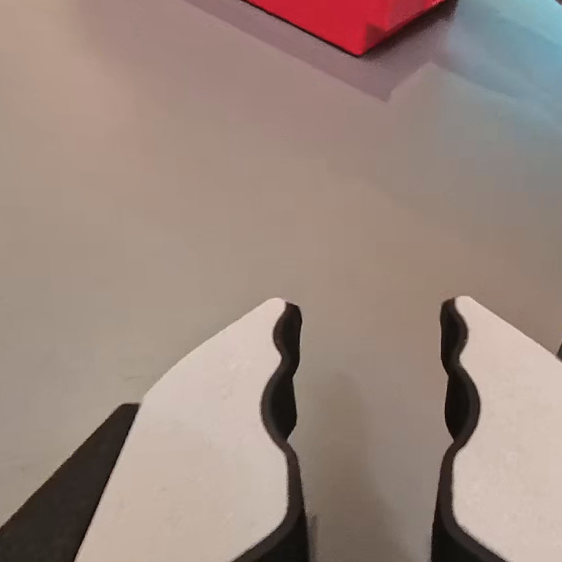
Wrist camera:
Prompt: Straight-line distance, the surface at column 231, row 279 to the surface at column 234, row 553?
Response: approx 18.6cm

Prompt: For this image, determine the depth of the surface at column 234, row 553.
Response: It's roughly 6.6cm from the lens.

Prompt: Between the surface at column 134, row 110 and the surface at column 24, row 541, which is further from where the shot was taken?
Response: That's the surface at column 134, row 110.

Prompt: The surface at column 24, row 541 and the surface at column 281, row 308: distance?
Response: approx 6.5cm

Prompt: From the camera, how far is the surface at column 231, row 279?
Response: About 24.8cm from the camera.

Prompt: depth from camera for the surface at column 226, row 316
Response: It's 23.4cm away.

